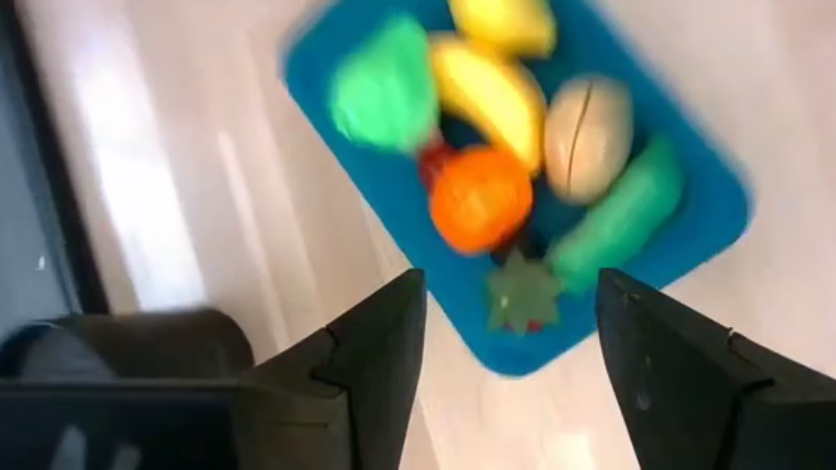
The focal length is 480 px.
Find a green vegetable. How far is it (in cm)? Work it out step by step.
Location: (613, 231)
Endpoints: (564, 282), (678, 160)
Span in the image = √((678 − 564)² + (282 − 160)²) = 167 px
Actual span ≈ 7.0 cm
Depth = focal length × actual span ÷ span in the image = 480 × 7.0 ÷ 167 = 20.1 cm
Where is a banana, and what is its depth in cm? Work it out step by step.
Location: (488, 89)
Endpoints: (470, 123), (516, 62)
Span in the image = √((516 − 470)² + (123 − 62)²) = 76 px
Actual span ≈ 3.5 cm
Depth = focal length × actual span ÷ span in the image = 480 × 3.5 ÷ 76 = 22.1 cm
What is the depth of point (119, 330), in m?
0.263
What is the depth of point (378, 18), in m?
0.225
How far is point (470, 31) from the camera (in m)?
0.223
